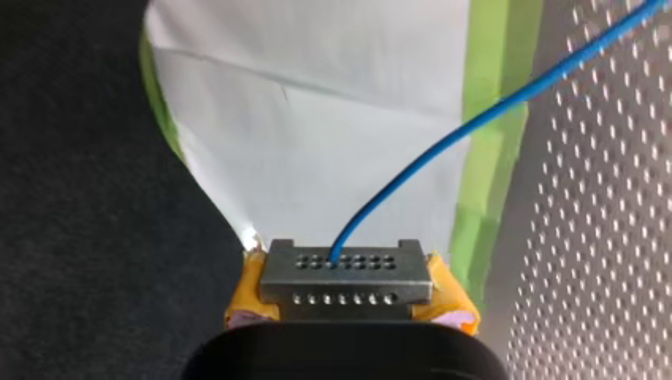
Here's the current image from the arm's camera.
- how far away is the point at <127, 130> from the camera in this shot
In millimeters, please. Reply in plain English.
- The distance from the camera to the point at <127, 130> is 585 mm.
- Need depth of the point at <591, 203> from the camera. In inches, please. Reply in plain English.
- The point at <591, 203> lies at roughly 14.9 in from the camera.
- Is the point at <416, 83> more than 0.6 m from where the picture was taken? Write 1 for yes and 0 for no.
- 0
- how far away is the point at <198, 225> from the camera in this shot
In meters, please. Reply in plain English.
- Relative to the camera, the point at <198, 225> sits at a depth of 0.648 m.
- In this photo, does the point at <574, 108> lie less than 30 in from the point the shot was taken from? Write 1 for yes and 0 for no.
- 1
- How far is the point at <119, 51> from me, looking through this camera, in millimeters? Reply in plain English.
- The distance between the lens and the point at <119, 51> is 537 mm.
